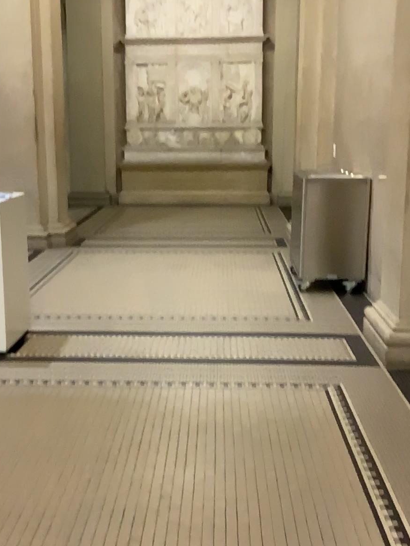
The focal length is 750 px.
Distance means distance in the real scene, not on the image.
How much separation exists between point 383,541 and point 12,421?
6.24 feet

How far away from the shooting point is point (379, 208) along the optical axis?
4.79 metres

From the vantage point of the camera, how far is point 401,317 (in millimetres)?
4713

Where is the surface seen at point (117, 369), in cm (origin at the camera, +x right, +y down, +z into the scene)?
(-54, 60, 460)

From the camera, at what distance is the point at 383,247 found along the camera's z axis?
4.80 metres

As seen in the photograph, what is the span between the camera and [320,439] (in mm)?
3572

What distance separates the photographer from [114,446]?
3.46 meters

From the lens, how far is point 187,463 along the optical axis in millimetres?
3299

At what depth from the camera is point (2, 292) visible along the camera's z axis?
15.5 feet

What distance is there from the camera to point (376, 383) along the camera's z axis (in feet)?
14.3

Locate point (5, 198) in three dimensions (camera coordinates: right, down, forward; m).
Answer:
(-1.27, -0.48, 4.73)

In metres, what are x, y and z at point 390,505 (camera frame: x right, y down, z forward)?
(0.72, 0.91, 2.94)

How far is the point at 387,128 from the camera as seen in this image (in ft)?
15.3
